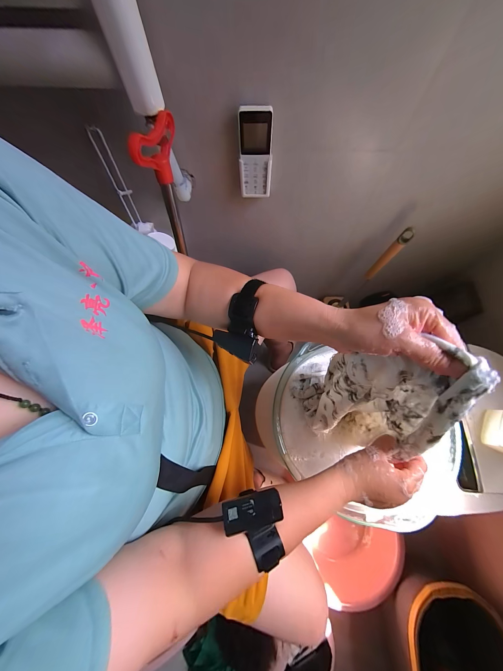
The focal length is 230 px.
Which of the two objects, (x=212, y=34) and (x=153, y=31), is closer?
(x=212, y=34)

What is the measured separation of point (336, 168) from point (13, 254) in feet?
1.697

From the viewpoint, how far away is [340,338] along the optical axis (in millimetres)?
250

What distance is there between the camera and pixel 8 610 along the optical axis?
13.3 centimetres

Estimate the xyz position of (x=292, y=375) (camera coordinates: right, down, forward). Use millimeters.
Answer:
(92, 90, 518)

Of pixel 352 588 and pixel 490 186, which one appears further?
pixel 352 588

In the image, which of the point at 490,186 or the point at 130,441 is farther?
the point at 490,186

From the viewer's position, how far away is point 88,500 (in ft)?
0.585

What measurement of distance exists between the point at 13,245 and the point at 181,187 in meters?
0.360

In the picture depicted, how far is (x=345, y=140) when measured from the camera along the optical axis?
15.69 inches

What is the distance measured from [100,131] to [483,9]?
0.551m

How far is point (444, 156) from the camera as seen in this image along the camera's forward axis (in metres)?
0.436

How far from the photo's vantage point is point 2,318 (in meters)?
0.139

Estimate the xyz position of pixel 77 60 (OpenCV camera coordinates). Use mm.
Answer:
(-211, -335, 279)

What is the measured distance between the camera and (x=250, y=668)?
64.1cm

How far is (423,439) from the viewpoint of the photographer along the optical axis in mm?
273

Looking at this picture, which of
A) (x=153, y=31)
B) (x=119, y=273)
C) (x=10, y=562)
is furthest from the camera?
(x=153, y=31)

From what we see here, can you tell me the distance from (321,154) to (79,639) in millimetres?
656

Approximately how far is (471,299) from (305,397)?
0.649m

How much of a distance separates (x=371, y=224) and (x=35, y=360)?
68.6cm

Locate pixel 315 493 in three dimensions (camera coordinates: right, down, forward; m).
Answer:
(0.088, 0.216, 0.314)

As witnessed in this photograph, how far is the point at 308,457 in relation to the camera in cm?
46.9

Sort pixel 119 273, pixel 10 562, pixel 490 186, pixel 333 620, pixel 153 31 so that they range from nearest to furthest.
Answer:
pixel 10 562, pixel 119 273, pixel 153 31, pixel 490 186, pixel 333 620
